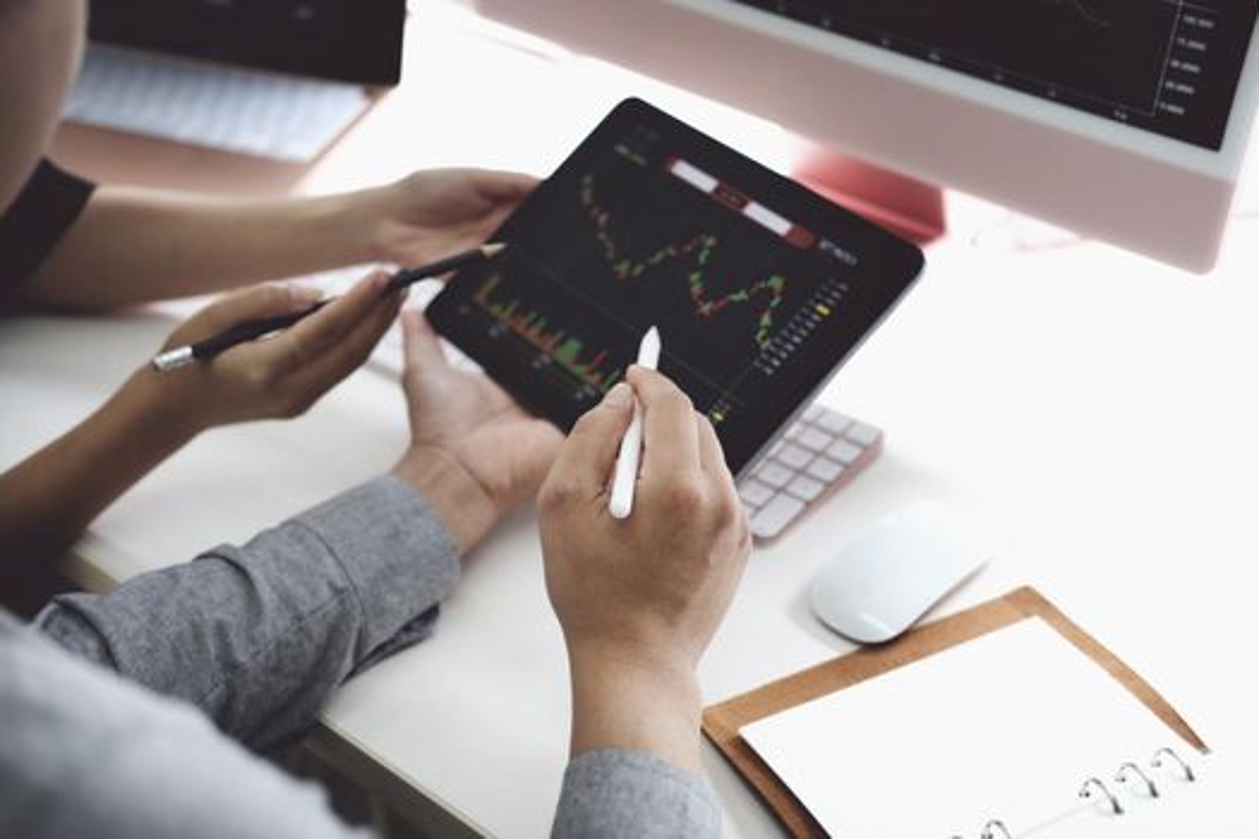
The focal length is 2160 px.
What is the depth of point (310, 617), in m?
1.05
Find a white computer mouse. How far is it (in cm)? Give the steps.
Location: (898, 571)
Opposite edges: (821, 619), (974, 526)
Size in the image = sqrt((974 - 821)^2 + (619 - 526)^2) = 179 px
True size: about 9.2 cm
Depth = focal length * true size / size in the image = 2160 * 9.2 / 179 = 111.0 cm
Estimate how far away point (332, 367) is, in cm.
117.5
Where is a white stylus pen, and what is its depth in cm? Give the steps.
Location: (631, 437)
Opposite edges: (617, 516), (653, 327)
Size in the image = sqrt((653 - 617)^2 + (516 - 327)^2) = 192 px
True size: about 8.9 cm
Depth = focal length * true size / size in the image = 2160 * 8.9 / 192 = 100.1 cm
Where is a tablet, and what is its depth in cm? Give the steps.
Location: (675, 276)
Opposite edges: (449, 281), (910, 281)
Size in the image = 910 - 449 = 461 px
True size: about 24.8 cm
Depth = focal length * true size / size in the image = 2160 * 24.8 / 461 = 116.2 cm
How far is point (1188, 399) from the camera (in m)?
1.22
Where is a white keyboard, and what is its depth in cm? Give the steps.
Location: (773, 473)
Opposite edges: (375, 358), (859, 473)
Size in the image = sqrt((859 - 375)^2 + (473 - 358)^2) = 497 px
True size: about 27.1 cm
Depth = focal length * true size / size in the image = 2160 * 27.1 / 497 = 117.8 cm
